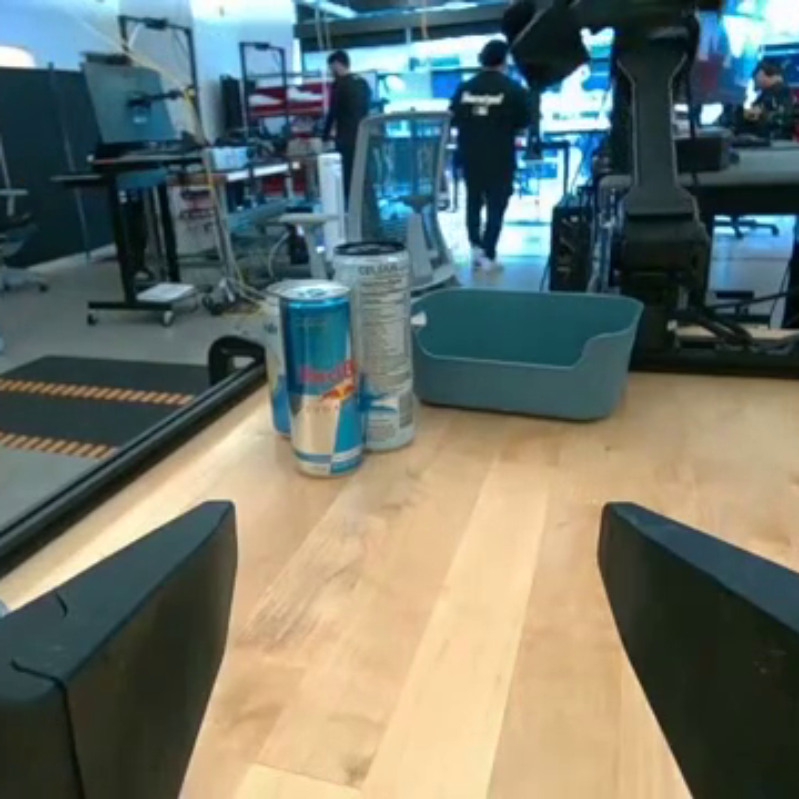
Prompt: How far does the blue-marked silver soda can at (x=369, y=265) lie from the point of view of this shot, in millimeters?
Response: 552 millimeters

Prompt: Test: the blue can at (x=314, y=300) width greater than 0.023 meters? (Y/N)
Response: Y

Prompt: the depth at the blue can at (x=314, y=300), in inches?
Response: 20.7 inches

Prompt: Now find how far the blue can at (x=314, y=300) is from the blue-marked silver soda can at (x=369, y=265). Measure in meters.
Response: 0.057 meters

